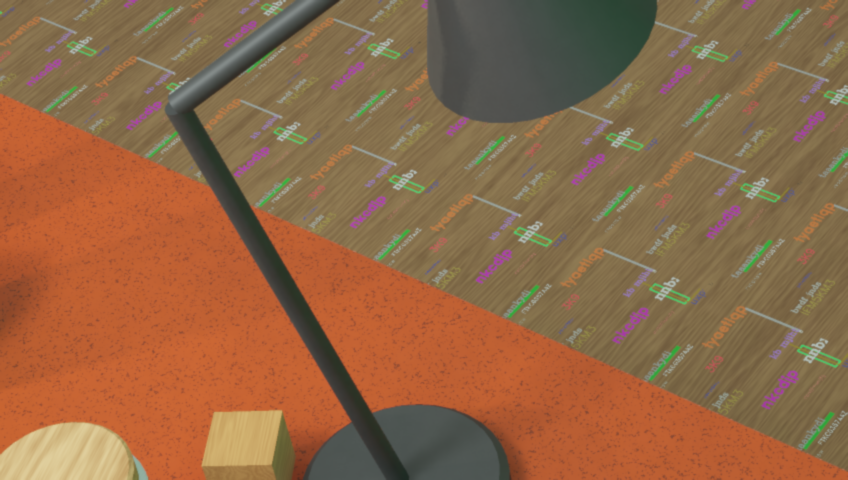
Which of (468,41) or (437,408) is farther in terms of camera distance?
(437,408)

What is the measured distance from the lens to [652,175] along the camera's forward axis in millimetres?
2511

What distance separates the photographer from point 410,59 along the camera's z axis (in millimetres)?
2744

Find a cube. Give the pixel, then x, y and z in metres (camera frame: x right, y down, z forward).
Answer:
(249,447), at (-0.096, 0.114, 1.162)

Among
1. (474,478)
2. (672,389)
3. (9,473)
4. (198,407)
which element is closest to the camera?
(9,473)

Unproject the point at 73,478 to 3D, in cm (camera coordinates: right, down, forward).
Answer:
(-17.1, 11.7, 103.4)

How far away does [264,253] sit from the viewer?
3.357 feet

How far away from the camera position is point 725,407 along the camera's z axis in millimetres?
2230

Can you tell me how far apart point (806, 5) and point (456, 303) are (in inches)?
60.53

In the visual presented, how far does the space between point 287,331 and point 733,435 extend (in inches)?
11.12

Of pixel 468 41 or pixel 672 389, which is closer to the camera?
pixel 468 41

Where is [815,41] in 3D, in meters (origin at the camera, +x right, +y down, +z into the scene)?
(0.490, -0.248, 2.646)

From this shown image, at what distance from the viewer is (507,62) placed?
36.67 inches

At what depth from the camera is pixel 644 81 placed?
2.640 m

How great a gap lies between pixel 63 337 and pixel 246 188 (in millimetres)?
1306

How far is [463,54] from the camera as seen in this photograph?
3.087ft

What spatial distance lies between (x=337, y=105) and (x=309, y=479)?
1561 mm

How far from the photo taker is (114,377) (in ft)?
4.181
